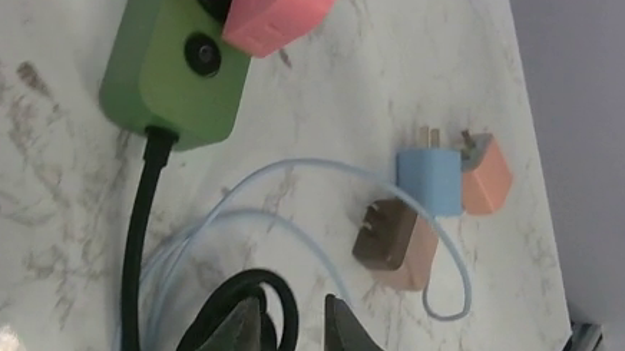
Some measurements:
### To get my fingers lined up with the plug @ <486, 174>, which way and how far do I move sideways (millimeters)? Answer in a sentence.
The TCP must translate sideways to align with the plug @ <486, 174>, by 133mm right.

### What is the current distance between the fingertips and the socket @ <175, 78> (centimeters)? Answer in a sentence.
The distance separating the socket @ <175, 78> from the fingertips is 10.9cm.

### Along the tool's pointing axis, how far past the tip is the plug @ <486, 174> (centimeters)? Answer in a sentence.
The gripper's remaining advance to be level with the plug @ <486, 174> is 20.2cm.

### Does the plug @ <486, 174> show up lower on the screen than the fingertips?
No.

